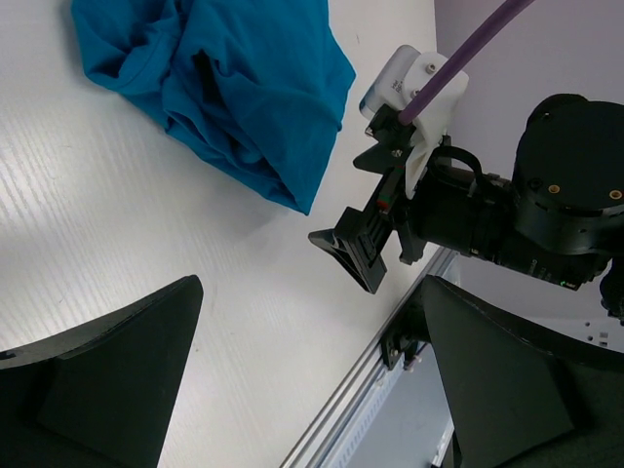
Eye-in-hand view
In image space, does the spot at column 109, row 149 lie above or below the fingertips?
Above.
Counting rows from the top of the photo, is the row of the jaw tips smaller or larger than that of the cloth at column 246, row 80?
Larger.
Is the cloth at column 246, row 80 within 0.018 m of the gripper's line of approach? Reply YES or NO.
NO.
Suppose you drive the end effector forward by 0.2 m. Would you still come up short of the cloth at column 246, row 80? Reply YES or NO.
NO.
